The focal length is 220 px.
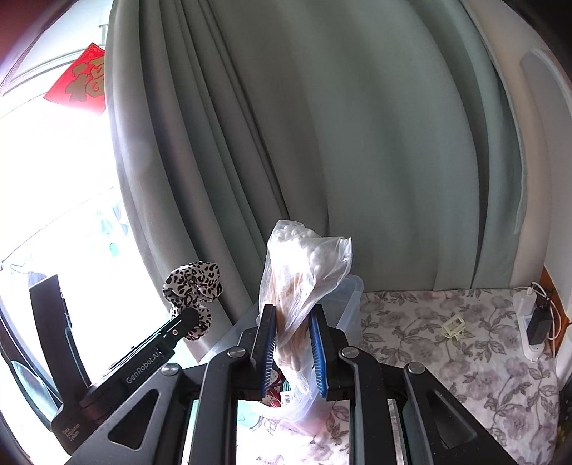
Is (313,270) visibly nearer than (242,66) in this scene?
Yes

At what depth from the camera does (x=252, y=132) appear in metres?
0.47

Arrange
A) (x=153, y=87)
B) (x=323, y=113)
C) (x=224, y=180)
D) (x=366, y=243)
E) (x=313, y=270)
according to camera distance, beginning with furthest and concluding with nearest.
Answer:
(x=366, y=243), (x=224, y=180), (x=323, y=113), (x=153, y=87), (x=313, y=270)

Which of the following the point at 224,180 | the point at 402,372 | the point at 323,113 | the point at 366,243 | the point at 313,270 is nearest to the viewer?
the point at 402,372

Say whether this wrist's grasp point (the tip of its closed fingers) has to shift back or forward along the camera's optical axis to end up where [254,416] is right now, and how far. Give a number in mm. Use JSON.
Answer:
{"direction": "forward", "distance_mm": 110}

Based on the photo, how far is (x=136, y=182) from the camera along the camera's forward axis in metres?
0.27

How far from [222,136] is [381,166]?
0.35m

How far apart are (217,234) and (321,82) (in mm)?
357

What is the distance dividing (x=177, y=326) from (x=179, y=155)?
0.917 ft

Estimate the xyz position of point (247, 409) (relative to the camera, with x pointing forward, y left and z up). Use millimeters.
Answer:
(252, 60, -226)

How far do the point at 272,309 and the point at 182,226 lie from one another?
274 mm

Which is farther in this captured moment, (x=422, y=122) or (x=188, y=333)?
(x=422, y=122)

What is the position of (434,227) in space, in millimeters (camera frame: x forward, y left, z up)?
(390, -308, 52)

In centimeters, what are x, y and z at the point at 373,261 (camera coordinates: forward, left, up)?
(51.5, -20.7, -2.3)

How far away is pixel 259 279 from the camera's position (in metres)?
0.51

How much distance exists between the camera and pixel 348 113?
350 millimetres

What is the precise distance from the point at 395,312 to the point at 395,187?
29.9cm

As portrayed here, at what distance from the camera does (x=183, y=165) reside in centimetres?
31.5

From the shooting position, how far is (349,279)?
0.41 m

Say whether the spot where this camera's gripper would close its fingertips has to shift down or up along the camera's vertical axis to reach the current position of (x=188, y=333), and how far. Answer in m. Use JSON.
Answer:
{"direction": "down", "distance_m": 0.041}

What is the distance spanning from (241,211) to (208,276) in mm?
302

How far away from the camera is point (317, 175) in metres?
0.47

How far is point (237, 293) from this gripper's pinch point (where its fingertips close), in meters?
0.30

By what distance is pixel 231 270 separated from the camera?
0.40m

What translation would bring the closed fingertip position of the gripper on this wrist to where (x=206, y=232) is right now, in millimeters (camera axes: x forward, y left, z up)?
(229, 144, 70)

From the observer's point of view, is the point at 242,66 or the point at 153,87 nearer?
the point at 153,87

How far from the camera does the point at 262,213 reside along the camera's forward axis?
536 mm
